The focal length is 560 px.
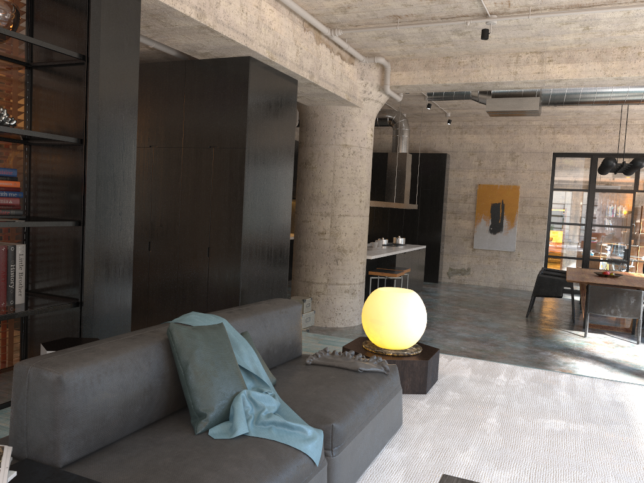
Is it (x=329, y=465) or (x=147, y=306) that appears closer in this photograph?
(x=329, y=465)

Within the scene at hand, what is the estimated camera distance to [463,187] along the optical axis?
13.1 metres

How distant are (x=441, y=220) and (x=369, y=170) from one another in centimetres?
548

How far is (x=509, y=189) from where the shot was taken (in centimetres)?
1266

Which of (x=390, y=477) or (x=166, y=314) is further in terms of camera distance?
(x=166, y=314)

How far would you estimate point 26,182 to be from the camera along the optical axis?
3772 millimetres

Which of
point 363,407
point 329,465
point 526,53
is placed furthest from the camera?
point 526,53

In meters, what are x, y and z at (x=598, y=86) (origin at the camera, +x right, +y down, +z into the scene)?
(3.41, -1.91, 6.88)

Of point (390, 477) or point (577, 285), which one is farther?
point (577, 285)

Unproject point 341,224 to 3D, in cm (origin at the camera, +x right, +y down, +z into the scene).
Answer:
(26, -24, 764)

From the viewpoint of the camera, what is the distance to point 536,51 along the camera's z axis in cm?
671

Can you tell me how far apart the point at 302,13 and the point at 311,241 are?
3.15 metres

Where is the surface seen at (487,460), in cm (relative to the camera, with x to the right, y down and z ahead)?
(82, 109, 278)

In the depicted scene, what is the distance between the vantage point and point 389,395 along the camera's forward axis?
291 centimetres

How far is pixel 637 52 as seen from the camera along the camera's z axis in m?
6.28

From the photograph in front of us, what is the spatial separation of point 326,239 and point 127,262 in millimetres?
4059

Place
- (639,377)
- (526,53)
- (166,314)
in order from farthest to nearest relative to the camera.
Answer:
(526,53), (639,377), (166,314)

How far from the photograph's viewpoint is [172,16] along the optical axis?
13.6ft

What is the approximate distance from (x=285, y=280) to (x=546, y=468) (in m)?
3.81

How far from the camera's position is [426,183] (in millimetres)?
13049

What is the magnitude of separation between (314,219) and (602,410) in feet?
15.5

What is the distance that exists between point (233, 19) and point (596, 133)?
9.87 meters

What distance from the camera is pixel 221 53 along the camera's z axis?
16.8 ft
